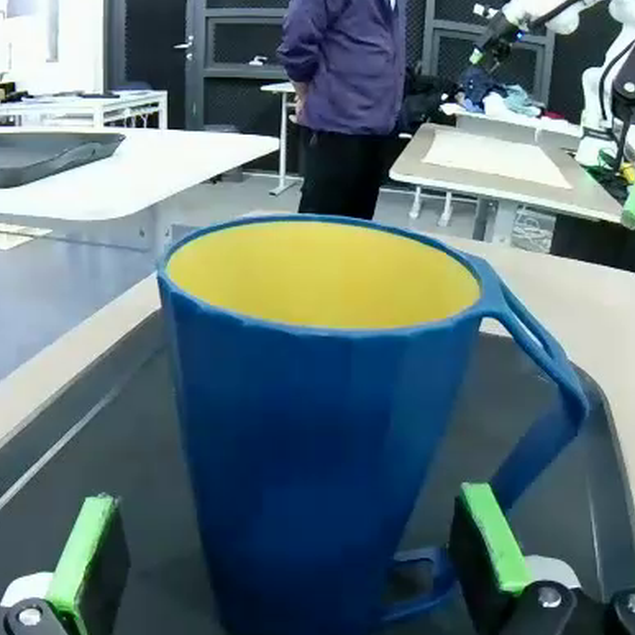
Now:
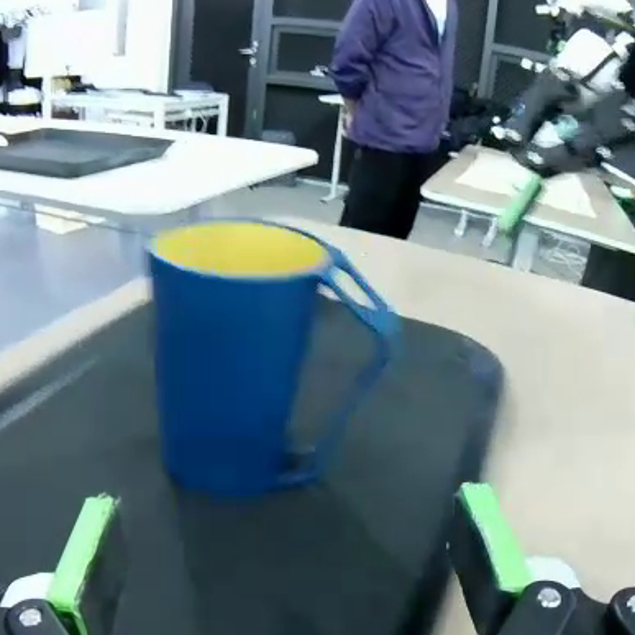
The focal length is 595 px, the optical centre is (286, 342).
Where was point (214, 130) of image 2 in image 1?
[156, 127]
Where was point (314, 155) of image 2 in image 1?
[276, 141]
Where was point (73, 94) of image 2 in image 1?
[7, 103]
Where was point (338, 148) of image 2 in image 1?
[283, 138]
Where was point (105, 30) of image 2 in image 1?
[37, 36]
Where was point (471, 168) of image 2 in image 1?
[434, 146]
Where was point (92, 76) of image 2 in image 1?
[26, 83]
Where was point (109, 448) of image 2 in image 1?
hidden
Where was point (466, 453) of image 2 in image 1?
[593, 513]
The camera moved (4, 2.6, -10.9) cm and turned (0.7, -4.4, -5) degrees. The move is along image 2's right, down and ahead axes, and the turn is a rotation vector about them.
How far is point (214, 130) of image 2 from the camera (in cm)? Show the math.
Match in image 1: (156, 127)
Lens distortion: too large to triangulate
Depth by eye ≈ 436.1 cm
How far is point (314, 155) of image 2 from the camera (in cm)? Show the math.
Match in image 1: (276, 141)
Lens distortion: too large to triangulate
Depth by eye ≈ 120.3 cm
